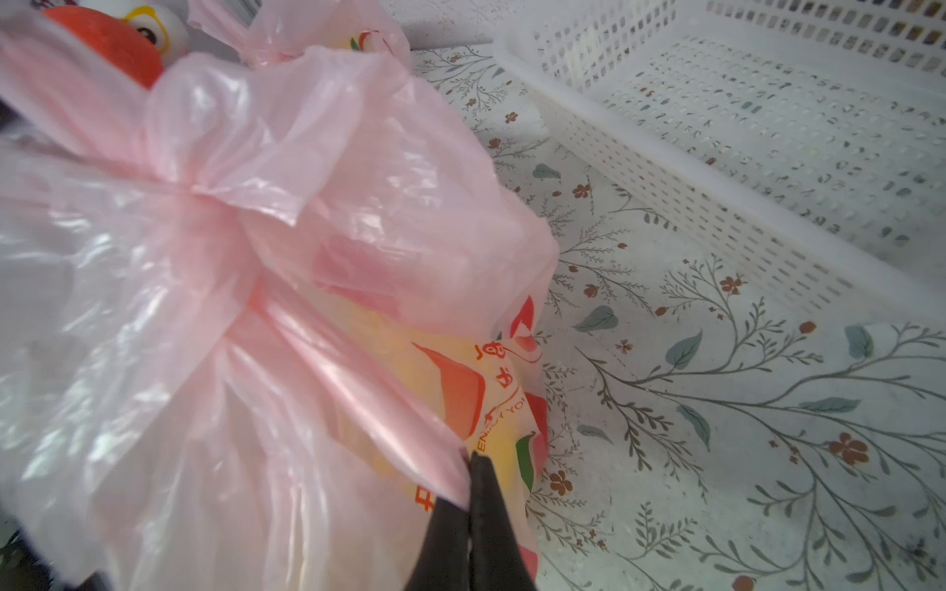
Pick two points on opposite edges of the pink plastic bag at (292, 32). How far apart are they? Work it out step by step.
Real span ≈ 23.3 cm
Opposite edges: (204, 31), (403, 34)
Apparent span = sqrt((403 - 204)^2 + (34 - 31)^2) = 199 px
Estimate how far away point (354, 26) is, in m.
0.39
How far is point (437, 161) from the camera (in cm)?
9.3
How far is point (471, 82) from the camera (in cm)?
45.9
